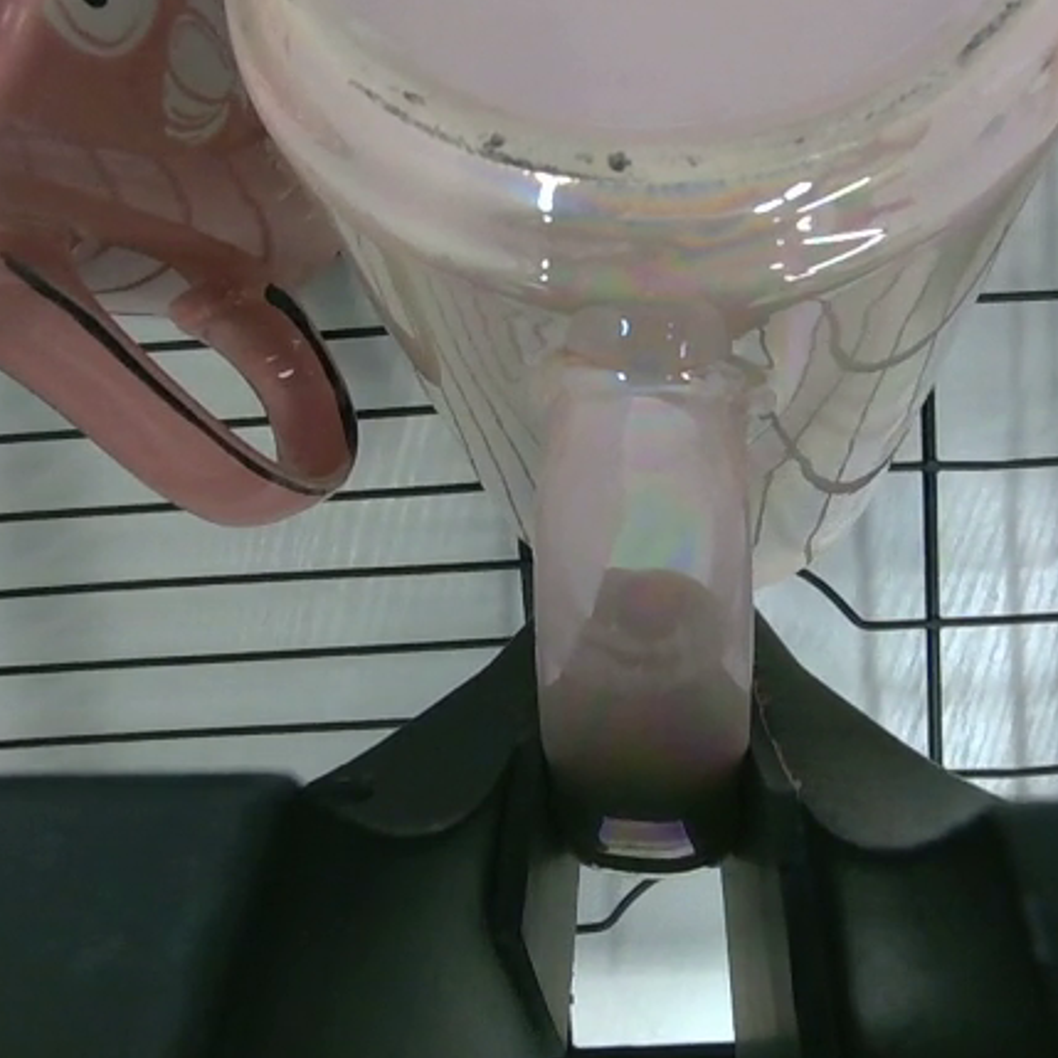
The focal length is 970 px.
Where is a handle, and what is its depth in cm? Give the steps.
Position in the image: (644, 536)
Edges: (536, 589), (750, 589)
Span in pixels = 750 - 536 = 214 px
Physical span ~ 1.8 cm
Depth = focal length * physical span / span in pixels = 970 * 1.8 / 214 = 8.2 cm
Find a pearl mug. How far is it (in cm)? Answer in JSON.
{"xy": [672, 173], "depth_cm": 6.8}
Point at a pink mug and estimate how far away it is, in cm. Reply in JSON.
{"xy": [48, 117], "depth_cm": 10.4}
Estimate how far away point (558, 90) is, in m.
0.069
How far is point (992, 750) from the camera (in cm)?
22.4
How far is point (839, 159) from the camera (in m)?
0.069
